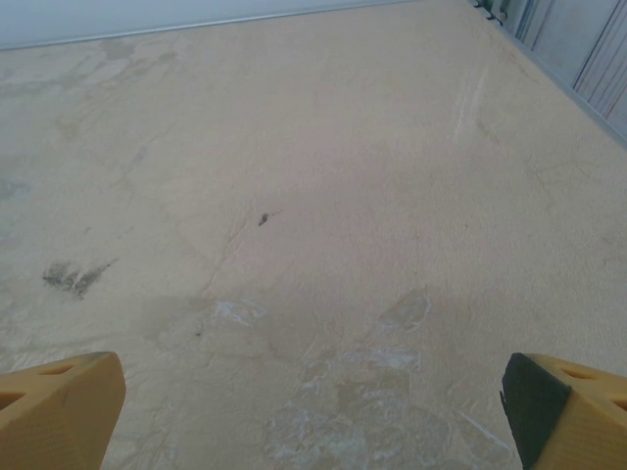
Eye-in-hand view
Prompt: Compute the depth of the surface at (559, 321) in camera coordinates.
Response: about 0.165 metres

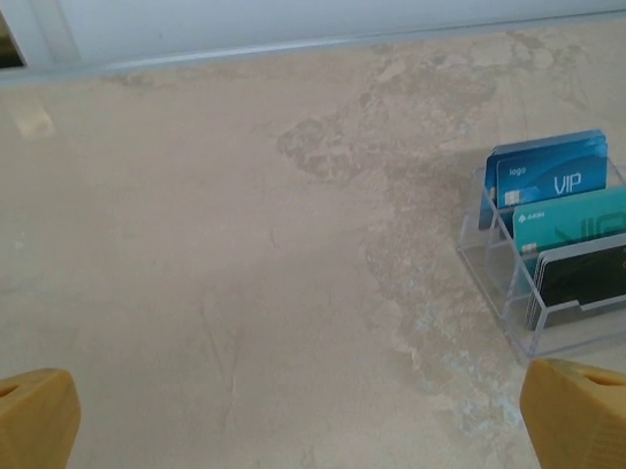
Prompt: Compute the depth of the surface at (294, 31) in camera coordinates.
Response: about 0.576 metres

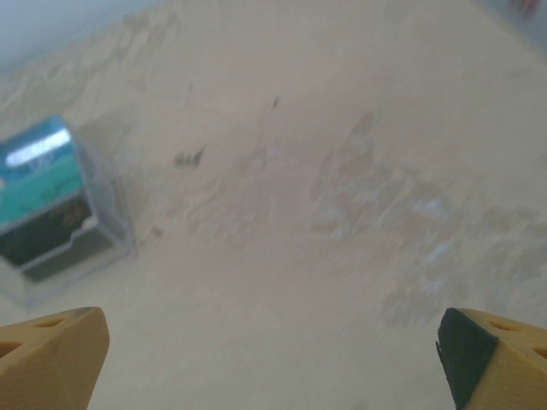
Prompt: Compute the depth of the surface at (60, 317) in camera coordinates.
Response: about 0.084 metres

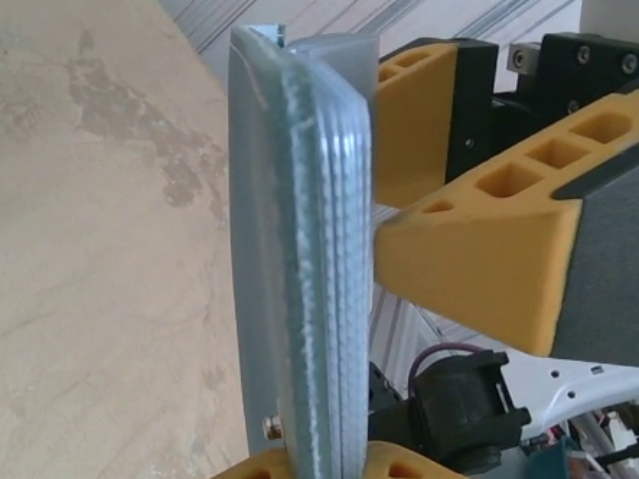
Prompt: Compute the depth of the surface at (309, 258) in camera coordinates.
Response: about 0.063 metres

